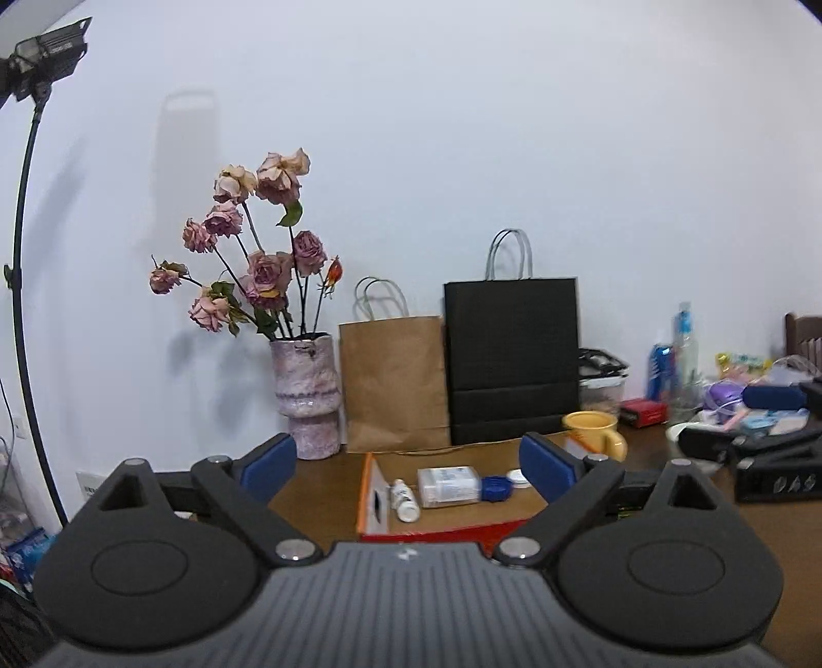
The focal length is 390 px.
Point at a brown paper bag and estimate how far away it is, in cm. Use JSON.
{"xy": [393, 386], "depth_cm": 74.3}
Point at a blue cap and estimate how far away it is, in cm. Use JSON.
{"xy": [496, 488], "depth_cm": 52.0}
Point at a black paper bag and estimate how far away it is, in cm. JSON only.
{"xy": [514, 359], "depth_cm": 69.1}
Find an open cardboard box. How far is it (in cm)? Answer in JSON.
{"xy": [366, 494], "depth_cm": 44.0}
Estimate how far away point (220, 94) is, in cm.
73.7
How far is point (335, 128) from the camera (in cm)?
75.0
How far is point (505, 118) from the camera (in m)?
0.742
